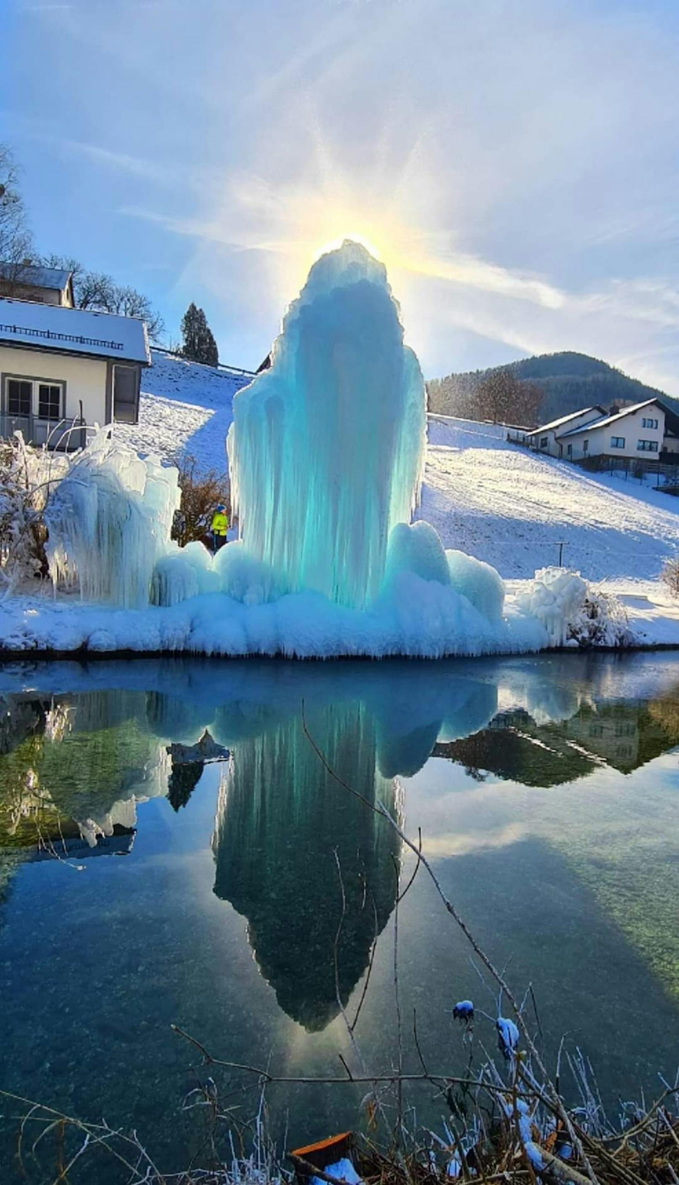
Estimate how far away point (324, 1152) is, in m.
2.096
